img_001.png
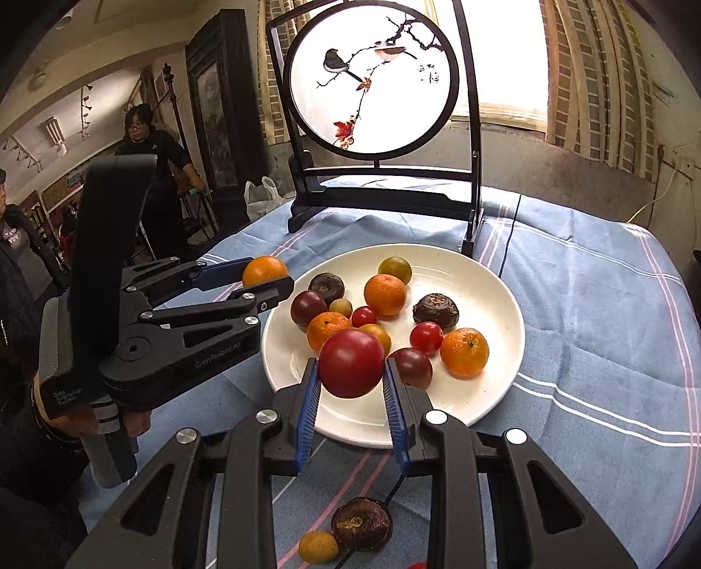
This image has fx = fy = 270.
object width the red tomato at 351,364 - 2.8 centimeters.
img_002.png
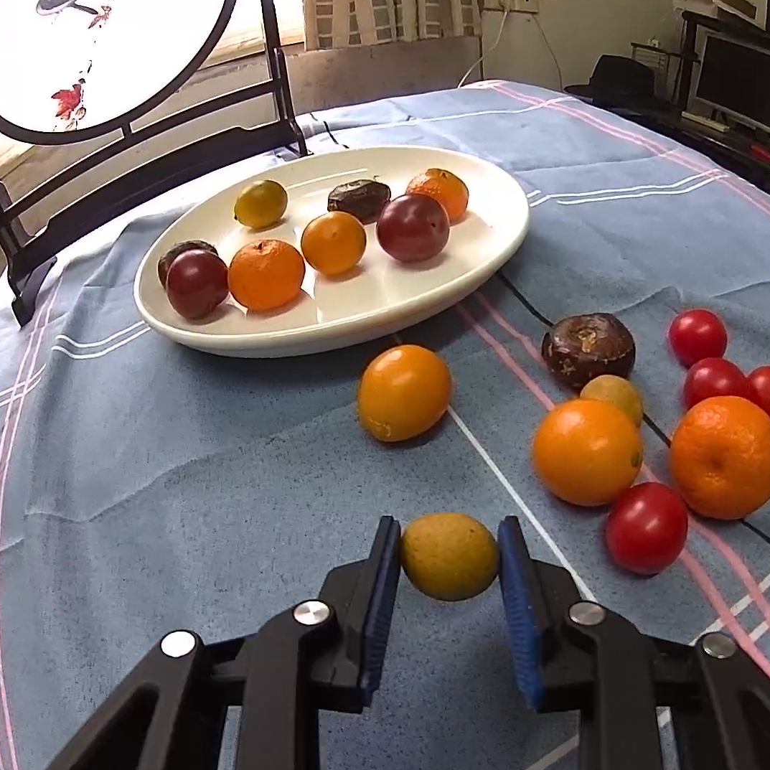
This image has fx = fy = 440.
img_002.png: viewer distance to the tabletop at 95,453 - 17.2 centimeters.
